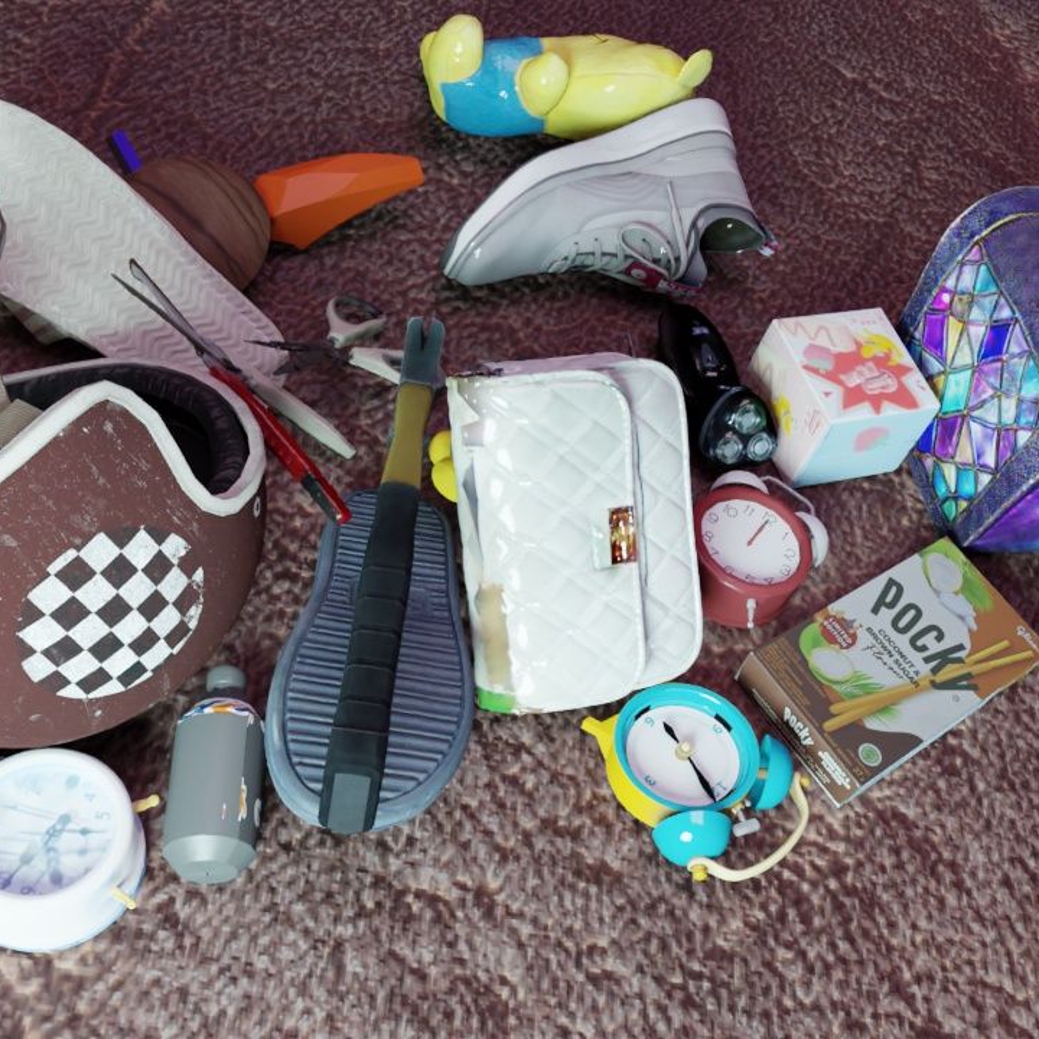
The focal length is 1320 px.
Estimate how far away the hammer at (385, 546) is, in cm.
67.3
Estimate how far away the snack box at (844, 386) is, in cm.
92.6
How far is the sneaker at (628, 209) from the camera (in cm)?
96.0
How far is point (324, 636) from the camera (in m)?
0.678
